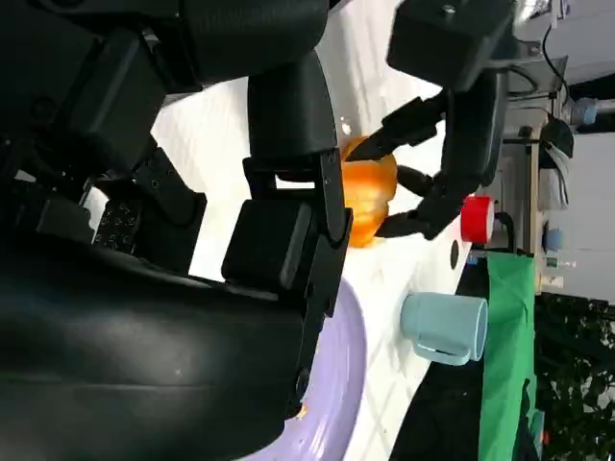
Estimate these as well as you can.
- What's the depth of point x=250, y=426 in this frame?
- In camera coordinates, point x=250, y=426 has a depth of 2.5 inches.
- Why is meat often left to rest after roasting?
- Resting lets the juices settle, so less is lost when the meat is cut.
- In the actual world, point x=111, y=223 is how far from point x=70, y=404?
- The segment joining point x=111, y=223 and point x=70, y=404 has a length of 2.1 inches.
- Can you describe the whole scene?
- The view is turned on its side and shows black robotic parts reaching over a white tabletop towards an orange, rounded object. A purple dish, a pale blue mug and a red object sit on or near the table. Behind them are a bright green surface, some cluttered shelving and dark leafy foliage.
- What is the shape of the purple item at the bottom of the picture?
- It is round, with a curved rim.
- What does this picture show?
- Black robot grippers are around an orange, bread-like object over a white table, with a purple dish and a light blue mug nearby.
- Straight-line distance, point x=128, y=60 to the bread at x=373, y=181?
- Between point x=128, y=60 and the bread at x=373, y=181, the distance is 8.4 inches.
